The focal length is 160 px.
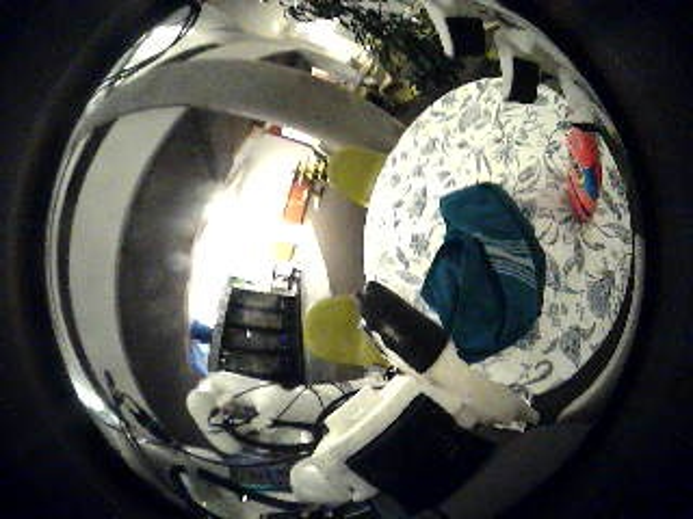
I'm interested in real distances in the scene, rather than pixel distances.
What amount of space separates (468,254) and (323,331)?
37.74 inches

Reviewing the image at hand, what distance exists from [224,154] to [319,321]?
2.746m

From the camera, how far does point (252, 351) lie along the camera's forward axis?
2.853m

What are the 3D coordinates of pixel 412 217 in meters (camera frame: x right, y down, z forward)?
(0.224, -0.126, 0.507)

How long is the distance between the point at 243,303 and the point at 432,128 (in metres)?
4.199

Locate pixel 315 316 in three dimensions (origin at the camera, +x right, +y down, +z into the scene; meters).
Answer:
(-0.184, 0.389, 1.007)

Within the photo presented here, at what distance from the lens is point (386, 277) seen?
0.559 metres

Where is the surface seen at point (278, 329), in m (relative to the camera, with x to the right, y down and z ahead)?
(-1.487, 1.679, 3.397)

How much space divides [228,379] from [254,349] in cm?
338.4

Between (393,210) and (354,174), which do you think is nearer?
(393,210)

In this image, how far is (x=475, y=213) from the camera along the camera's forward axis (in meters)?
0.263

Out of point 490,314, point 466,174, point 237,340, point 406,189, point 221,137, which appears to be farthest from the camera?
point 237,340

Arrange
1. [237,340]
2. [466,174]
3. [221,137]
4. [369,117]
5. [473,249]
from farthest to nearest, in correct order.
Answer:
1. [237,340]
2. [221,137]
3. [369,117]
4. [466,174]
5. [473,249]

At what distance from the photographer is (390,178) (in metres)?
0.652

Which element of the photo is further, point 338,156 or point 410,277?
point 338,156

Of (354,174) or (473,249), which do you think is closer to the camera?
(473,249)

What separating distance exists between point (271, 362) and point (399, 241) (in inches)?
146.53

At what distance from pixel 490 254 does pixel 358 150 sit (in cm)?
143.8

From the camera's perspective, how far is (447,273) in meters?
0.302

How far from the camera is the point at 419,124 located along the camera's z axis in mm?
538

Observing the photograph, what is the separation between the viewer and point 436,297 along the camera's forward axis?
1.065ft

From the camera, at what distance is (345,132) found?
54.02 inches

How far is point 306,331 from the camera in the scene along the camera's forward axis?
3.192ft
